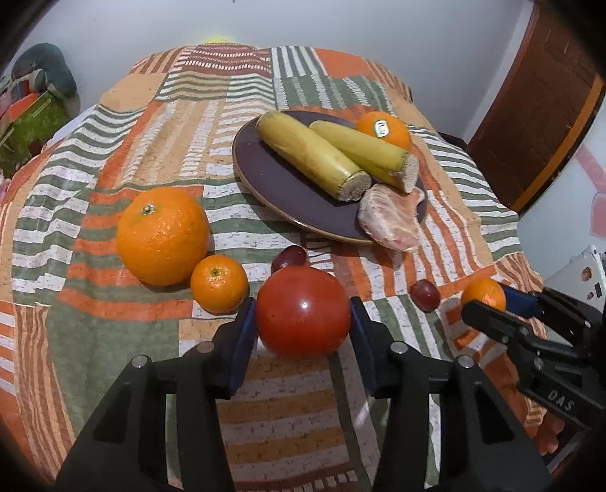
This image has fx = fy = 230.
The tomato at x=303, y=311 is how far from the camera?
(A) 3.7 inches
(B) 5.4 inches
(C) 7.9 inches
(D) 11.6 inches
(A)
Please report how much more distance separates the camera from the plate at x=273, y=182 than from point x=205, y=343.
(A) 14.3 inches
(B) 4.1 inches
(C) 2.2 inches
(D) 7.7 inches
(B)
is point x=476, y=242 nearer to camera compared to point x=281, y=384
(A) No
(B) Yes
(A)
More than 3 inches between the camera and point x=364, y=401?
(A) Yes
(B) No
(A)
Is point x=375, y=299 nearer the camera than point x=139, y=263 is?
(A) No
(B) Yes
(A)
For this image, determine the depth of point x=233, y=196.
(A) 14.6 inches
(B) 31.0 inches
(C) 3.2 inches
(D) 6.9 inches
(D)
